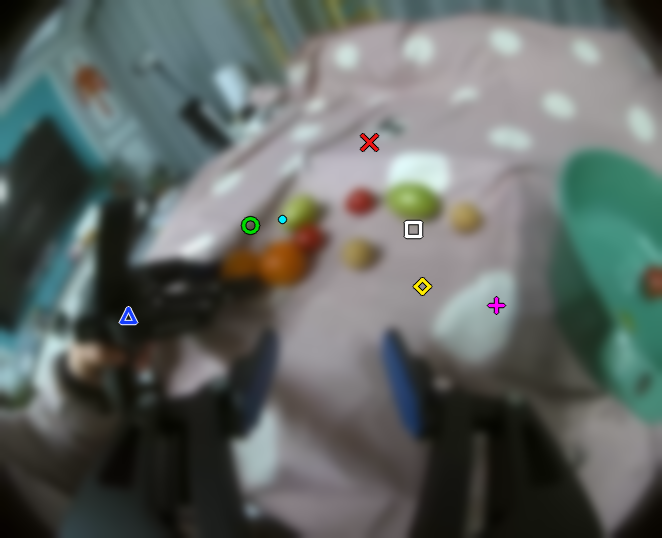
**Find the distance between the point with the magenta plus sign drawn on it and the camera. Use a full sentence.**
The camera depth at the point with the magenta plus sign drawn on it is 13.2 centimeters.

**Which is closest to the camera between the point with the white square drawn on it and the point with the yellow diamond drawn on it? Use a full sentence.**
The point with the white square drawn on it and the point with the yellow diamond drawn on it differ in depth, and the closer of them is the point with the yellow diamond drawn on it.

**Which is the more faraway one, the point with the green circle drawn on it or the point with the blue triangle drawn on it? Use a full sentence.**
Of the point with the green circle drawn on it and the point with the blue triangle drawn on it, the one with the larger depth is the point with the green circle drawn on it.

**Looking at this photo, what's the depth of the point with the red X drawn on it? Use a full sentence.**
By my estimate, the point with the red X drawn on it is 36.2 centimeters from the camera.

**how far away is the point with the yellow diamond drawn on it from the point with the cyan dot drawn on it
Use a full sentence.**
As the crow flies, the point with the cyan dot drawn on it to the point with the yellow diamond drawn on it is 16.5 centimeters.

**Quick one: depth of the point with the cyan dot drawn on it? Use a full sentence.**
The point with the cyan dot drawn on it is at a depth of 27.3 centimeters.

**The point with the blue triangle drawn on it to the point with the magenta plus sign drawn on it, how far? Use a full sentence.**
Straight-line distance, the point with the blue triangle drawn on it to the point with the magenta plus sign drawn on it: 24.4 centimeters.

